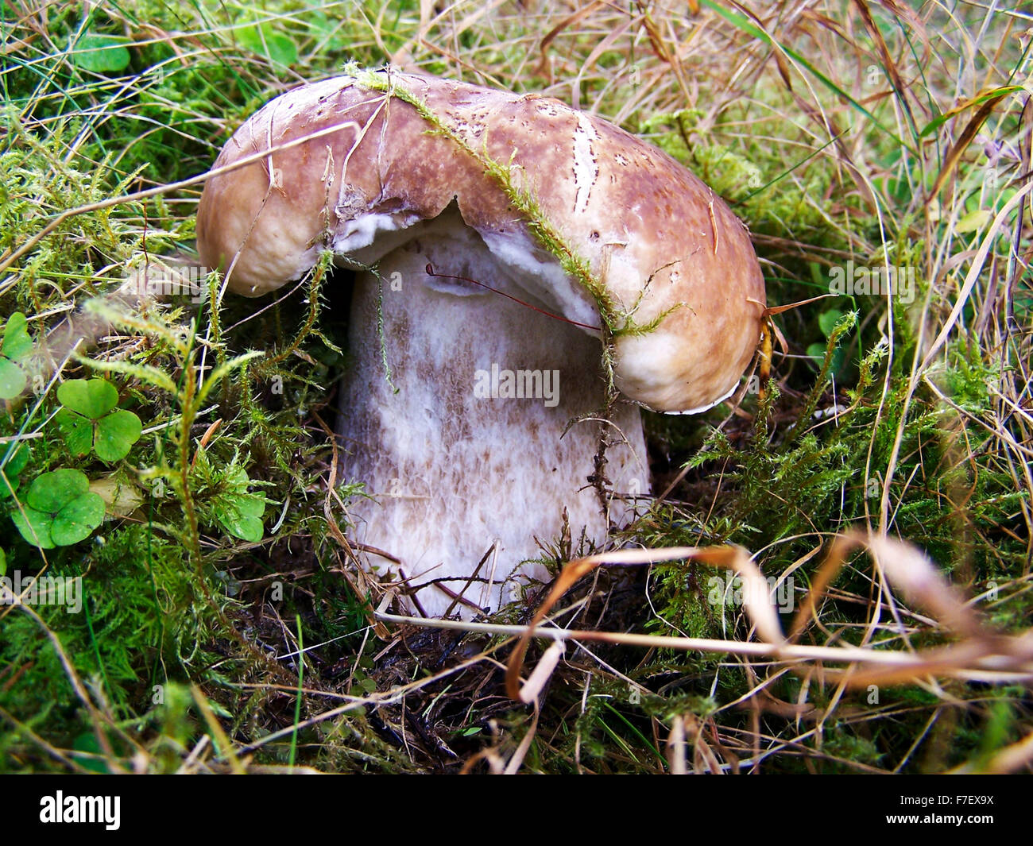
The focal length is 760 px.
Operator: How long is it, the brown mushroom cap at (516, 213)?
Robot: Approximately 12.4 cm.
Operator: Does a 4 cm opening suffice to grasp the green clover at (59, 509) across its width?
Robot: Yes.
